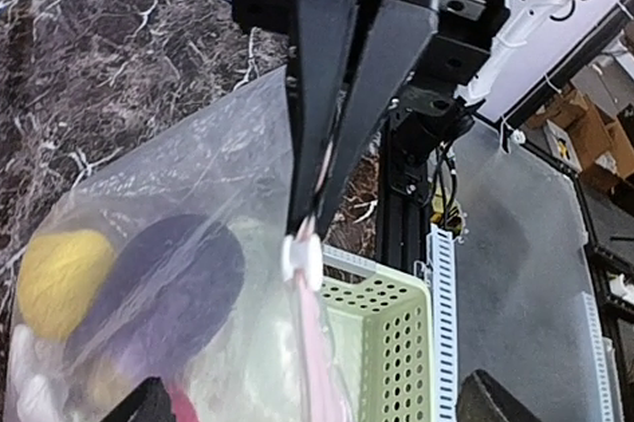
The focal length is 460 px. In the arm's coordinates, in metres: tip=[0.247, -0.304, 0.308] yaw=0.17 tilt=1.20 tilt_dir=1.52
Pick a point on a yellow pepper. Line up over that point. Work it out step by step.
Yellow pepper: pixel (65, 277)
Where the gripper would land: (317, 400)
Error right in the picture ≈ -0.073 m
Error up in the picture ≈ 0.083 m
Picture right, in the arm's axes = (cos(yaw), sin(yaw)) = (cos(0.17), sin(0.17)) = (0.986, 0.169)
Picture up, in the arm's axes = (-sin(yaw), cos(yaw)) = (-0.169, 0.986)
Move = error right · picture right + error up · picture up = -0.073 · (0.986, 0.169) + 0.083 · (-0.169, 0.986) = (-0.086, 0.070) m
Target = tip + move = (0.247, -0.304) + (-0.086, 0.070) = (0.161, -0.234) m
Distance to move = √((-0.086)² + 0.070²) = 0.111 m
Lined up before the move (within 0.02 m)? 0.111 ≥ 0.02, so no
